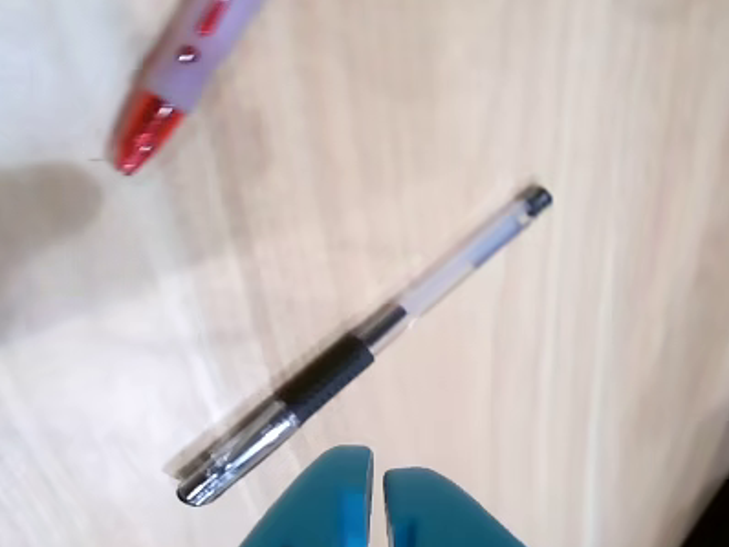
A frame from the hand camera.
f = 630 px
[INFO] the spot at pixel <392, 302> depth from viewpoint: 208 mm
[INFO] pixel of the red pen: <218, 4>
